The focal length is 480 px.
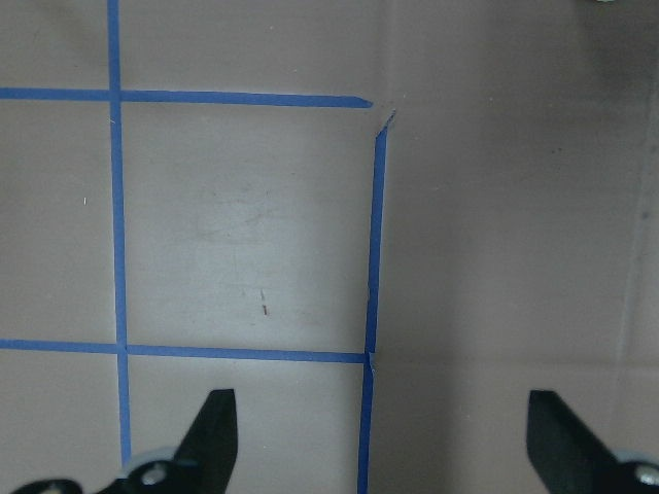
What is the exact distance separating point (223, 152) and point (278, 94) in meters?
0.072

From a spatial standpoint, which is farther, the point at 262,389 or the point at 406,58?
the point at 262,389

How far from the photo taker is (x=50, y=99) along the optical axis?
1.405 ft

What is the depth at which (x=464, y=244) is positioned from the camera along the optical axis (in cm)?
44.2

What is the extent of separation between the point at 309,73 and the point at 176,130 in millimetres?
130

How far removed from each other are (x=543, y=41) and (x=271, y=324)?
35.4 cm

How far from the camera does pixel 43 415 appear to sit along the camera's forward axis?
1.542 ft

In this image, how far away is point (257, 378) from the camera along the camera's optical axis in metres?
0.463

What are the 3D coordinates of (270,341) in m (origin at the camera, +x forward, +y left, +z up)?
(0.457, 0.061, -0.091)

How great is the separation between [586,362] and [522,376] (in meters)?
0.062

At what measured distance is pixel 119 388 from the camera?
1.528 ft

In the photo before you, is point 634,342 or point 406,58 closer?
point 406,58

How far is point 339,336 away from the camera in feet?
1.495

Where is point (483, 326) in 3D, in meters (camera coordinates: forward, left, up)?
(0.453, -0.142, -0.077)

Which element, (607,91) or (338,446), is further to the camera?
(338,446)

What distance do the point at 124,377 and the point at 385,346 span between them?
0.841 feet

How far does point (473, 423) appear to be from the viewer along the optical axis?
0.466 metres

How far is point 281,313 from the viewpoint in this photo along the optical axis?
45.4 cm

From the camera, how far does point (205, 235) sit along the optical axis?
0.444 m

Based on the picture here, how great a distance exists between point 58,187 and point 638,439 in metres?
0.607

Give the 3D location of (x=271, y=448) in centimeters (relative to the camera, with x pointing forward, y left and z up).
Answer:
(47.3, 6.2, -20.1)
